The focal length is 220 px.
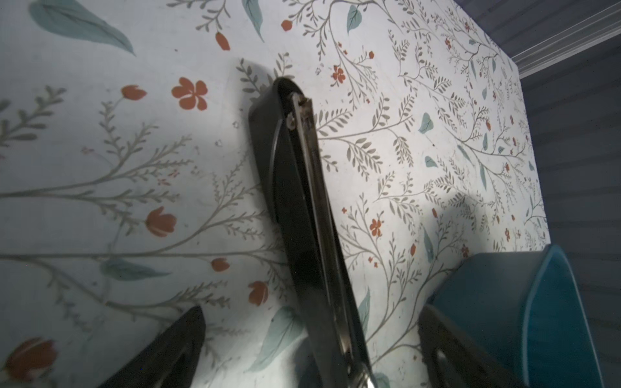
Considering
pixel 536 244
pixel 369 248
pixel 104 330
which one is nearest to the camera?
pixel 104 330

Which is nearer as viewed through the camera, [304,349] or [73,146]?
[73,146]

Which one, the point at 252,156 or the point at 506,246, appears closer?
the point at 252,156

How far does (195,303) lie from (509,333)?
0.576 feet

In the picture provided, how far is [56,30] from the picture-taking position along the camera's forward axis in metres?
0.086

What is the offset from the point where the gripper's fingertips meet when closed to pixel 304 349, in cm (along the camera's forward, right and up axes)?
(2.9, -0.3, -3.1)

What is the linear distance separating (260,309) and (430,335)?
7.8 cm

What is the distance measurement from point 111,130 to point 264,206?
0.237ft

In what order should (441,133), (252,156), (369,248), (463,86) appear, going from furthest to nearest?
(463,86) → (441,133) → (369,248) → (252,156)

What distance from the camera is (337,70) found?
16.9 cm

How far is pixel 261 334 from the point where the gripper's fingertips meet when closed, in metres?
0.035

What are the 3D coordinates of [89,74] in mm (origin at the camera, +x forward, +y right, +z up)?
(90, -91, 46)

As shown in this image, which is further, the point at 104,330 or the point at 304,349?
the point at 304,349

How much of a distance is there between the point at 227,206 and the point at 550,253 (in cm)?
24.6

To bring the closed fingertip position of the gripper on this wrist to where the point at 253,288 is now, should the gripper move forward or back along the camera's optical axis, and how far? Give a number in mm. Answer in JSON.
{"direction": "forward", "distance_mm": 19}

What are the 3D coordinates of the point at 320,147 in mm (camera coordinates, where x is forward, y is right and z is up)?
(149, 7, 30)

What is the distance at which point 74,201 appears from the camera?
3.24 inches

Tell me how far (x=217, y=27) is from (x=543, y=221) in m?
0.581

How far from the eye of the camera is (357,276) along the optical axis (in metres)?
0.151

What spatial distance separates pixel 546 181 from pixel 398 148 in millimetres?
510

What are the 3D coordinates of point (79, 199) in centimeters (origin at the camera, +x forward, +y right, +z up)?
(8.3, -8.8, -0.2)

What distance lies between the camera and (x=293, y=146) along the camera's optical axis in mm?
102

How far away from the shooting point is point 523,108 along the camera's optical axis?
0.443 meters

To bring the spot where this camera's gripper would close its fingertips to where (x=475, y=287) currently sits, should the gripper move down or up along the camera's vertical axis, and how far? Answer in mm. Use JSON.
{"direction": "down", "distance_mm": 20}

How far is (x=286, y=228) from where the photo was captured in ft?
0.366

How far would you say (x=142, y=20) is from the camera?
4.05 inches

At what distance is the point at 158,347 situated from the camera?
0.071 metres
